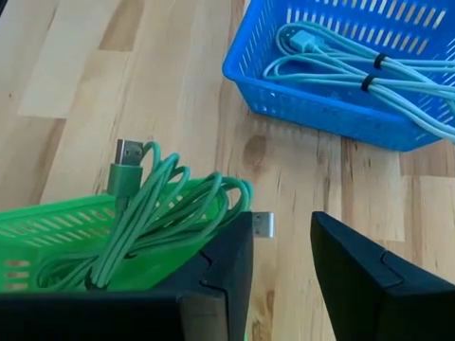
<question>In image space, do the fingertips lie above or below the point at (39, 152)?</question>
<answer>below</answer>
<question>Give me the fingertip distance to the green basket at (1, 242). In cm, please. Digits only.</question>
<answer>18.2</answer>
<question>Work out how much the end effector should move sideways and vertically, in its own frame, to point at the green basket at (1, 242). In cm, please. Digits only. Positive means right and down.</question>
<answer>-16.5, 4.9</answer>
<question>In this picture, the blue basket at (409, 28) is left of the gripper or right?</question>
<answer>right</answer>
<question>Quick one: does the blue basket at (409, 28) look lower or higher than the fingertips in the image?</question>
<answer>higher</answer>
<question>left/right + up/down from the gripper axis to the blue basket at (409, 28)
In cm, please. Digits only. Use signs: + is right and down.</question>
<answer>11.0, -7.7</answer>
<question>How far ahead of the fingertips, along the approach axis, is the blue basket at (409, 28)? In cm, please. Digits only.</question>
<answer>17.0</answer>
